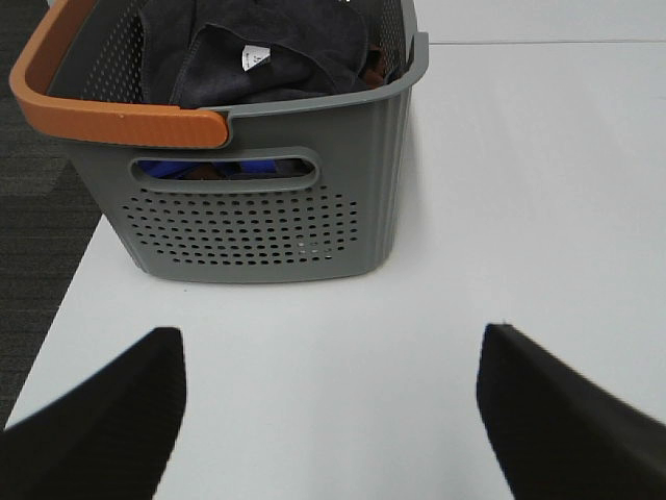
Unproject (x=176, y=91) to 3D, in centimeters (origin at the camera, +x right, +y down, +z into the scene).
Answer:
(-13.3, -11.7, 44.4)

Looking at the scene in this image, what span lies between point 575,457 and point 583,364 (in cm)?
34.4

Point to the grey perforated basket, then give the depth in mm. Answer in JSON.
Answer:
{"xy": [261, 223], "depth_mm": 372}

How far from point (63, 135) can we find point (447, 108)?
16.30 inches

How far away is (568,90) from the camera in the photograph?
0.60 m

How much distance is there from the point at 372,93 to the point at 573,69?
1.475 ft

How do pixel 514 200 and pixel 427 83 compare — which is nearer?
pixel 514 200

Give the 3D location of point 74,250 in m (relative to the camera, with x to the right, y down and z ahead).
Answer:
(-0.671, 0.061, 1.354)

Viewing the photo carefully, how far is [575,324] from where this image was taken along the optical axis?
40.4cm

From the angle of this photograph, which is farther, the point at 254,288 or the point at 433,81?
the point at 433,81

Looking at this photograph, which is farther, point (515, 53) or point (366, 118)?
point (515, 53)

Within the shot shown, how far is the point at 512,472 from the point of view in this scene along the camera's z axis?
0.10 metres

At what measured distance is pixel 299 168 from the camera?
39.7cm

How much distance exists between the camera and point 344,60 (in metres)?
0.54

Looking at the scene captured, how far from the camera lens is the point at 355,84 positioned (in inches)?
19.49

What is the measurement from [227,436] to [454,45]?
551 millimetres

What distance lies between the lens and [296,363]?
392 millimetres

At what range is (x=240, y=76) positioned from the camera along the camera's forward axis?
45.7 cm
